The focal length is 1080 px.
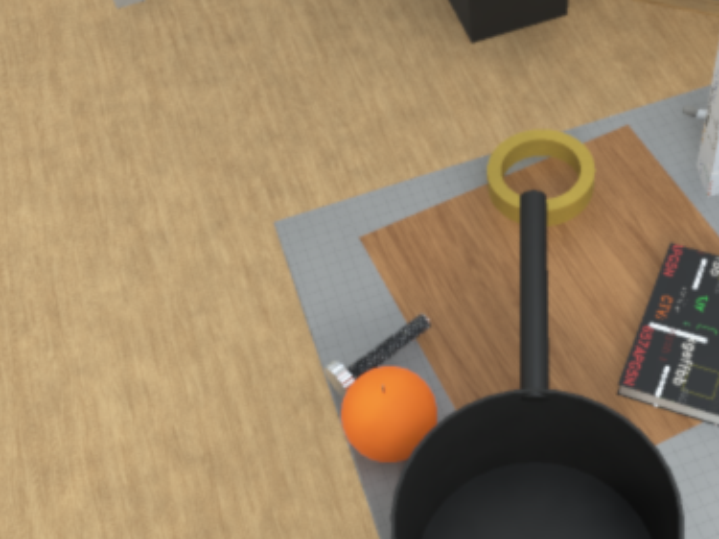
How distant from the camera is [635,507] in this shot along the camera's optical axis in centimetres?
82.7

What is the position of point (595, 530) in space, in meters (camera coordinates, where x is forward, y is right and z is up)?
(0.828, 0.184, -0.204)

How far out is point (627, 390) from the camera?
0.89 meters

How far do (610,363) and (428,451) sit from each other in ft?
0.72

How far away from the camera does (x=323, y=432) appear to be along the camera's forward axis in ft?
6.45

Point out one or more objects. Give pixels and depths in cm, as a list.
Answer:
- pot (537, 524): 83.7 cm

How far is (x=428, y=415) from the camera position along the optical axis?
33.63 inches

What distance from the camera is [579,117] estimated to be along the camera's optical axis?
233.3cm

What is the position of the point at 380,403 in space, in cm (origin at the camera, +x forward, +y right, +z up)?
(84.5, 1.7, -10.5)

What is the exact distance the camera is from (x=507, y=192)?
101.3 cm

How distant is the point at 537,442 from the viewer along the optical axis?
2.761 ft

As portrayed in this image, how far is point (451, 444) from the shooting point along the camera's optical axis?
80.7 centimetres
